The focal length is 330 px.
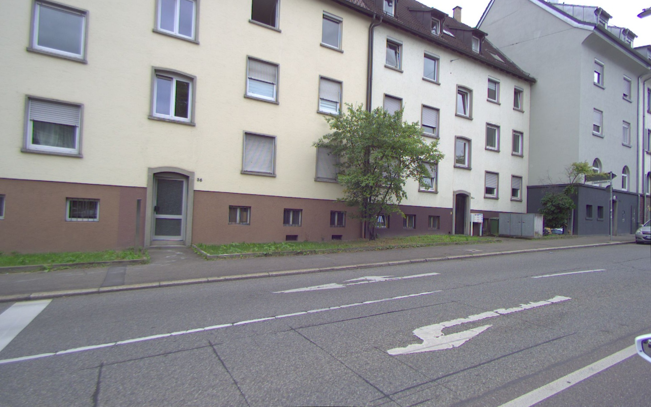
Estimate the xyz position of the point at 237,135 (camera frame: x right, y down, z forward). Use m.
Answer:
(-3.54, -2.62, 13.00)

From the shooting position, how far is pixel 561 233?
63.8 feet

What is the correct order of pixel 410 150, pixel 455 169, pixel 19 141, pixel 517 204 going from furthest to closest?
pixel 517 204
pixel 455 169
pixel 410 150
pixel 19 141

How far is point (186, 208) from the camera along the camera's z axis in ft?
39.7

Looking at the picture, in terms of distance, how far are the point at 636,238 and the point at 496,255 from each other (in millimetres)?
13114

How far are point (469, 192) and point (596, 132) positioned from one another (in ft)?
32.5

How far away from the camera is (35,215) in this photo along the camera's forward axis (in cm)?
1002

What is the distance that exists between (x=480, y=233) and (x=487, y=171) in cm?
407

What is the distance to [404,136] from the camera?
473 inches

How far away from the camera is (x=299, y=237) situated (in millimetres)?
14380

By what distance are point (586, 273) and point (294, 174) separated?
10.3m

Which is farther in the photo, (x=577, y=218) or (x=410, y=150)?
(x=577, y=218)

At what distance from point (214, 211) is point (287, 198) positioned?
10.0ft

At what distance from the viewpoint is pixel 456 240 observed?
15.0m

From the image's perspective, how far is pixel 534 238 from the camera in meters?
16.7

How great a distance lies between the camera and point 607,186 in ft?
62.0

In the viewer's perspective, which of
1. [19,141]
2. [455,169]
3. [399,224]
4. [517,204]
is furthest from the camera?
[517,204]

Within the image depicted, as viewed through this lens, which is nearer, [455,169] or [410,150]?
[410,150]

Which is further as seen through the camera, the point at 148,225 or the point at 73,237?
the point at 148,225

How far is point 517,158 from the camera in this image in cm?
2254

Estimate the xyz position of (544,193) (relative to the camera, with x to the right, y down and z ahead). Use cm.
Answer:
(1302, -74, 2006)

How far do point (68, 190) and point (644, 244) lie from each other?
76.8 feet

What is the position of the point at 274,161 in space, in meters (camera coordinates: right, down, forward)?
(-2.23, -1.75, 13.80)
